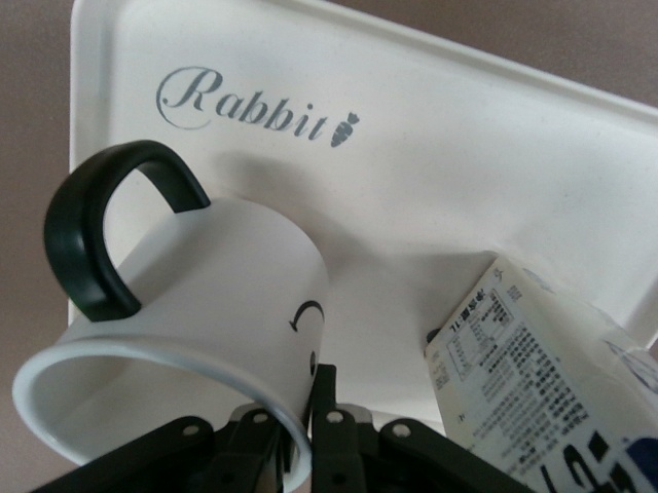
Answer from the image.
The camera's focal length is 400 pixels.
Which is closer: the spot at pixel column 594, row 255, the white cup at pixel column 207, row 289?
=> the white cup at pixel column 207, row 289
Where along the depth axis is the spot at pixel column 584, row 244, counting from the camera? Round it.
=> 20 centimeters
How far off is the spot at pixel column 73, row 112 from whoever took this picture? Round it.
=> 17 centimeters
When you look at this picture and think about how far things are from the camera, which would you say is nearer, the spot at pixel column 398, row 122 or the spot at pixel column 191, row 313?
=> the spot at pixel column 191, row 313
The spot at pixel column 326, row 245 is how far from the camera? Round it.
=> 20 centimeters
